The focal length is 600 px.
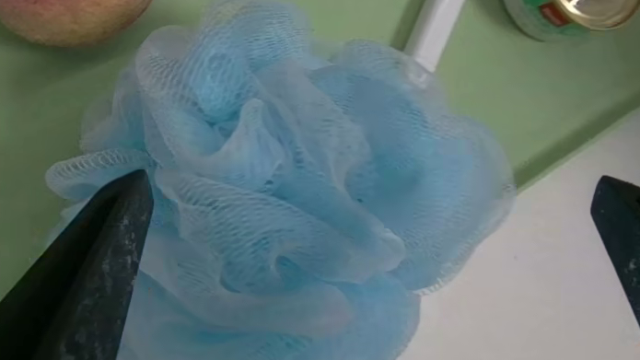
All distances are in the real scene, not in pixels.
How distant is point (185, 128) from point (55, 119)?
0.347 feet

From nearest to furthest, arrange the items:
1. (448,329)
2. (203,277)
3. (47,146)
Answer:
(203,277)
(47,146)
(448,329)

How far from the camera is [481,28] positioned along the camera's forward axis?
0.970 feet

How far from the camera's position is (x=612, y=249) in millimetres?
114

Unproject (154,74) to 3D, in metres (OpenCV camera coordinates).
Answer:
(-0.041, -0.026, 0.148)

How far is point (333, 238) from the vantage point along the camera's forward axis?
0.488 feet

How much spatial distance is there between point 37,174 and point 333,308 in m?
0.136

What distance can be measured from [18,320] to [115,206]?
0.098 feet

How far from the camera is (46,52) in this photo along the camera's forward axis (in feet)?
0.740

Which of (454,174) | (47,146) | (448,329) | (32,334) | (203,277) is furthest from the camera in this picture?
(448,329)

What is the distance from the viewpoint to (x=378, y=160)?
159mm

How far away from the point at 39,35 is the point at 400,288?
0.458ft

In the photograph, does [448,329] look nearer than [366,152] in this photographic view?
No

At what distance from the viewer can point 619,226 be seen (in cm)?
11.1

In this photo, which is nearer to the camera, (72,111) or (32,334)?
(32,334)

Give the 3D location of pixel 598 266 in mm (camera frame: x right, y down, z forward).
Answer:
(152, 48, 321)

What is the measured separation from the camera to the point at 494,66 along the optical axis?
0.978ft

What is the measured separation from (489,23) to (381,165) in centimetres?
17.1

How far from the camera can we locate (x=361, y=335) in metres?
0.158

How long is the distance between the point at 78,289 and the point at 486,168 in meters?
0.119

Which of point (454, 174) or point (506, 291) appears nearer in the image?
point (454, 174)

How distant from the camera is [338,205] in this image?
0.487 ft

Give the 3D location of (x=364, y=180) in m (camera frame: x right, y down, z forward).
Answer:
(0.012, 0.000, 0.156)
